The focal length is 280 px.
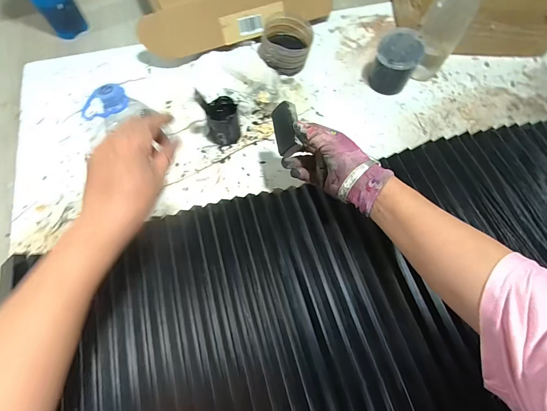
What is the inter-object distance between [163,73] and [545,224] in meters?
0.730

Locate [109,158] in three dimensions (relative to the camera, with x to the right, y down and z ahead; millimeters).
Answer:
(-147, -42, 254)

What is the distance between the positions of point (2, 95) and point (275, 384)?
0.729 meters

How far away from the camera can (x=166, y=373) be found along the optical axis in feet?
1.100

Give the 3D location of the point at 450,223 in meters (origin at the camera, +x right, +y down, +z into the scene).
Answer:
(0.183, 0.019, 0.292)

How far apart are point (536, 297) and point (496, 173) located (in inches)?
11.74

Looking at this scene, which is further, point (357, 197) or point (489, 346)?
point (357, 197)

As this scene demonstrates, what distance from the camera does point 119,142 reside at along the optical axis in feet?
0.835

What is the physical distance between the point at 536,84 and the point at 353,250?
615 mm

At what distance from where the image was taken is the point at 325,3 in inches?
25.57

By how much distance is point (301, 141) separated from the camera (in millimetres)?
372

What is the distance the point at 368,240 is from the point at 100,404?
385 mm

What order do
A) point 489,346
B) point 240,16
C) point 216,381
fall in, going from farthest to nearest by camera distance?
point 240,16
point 216,381
point 489,346

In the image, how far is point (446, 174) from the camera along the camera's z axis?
1.487ft

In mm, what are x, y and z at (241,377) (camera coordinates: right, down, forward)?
(-38, 202, 333)

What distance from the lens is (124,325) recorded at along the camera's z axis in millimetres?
356

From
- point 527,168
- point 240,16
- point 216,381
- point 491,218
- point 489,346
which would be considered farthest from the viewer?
point 240,16

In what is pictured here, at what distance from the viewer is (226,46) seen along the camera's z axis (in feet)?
1.952

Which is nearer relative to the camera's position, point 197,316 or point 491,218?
point 197,316

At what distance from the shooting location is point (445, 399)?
33.1cm

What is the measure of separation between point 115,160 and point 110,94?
0.669 ft

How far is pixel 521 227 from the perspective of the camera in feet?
1.390

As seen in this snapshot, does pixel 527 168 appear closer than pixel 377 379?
No
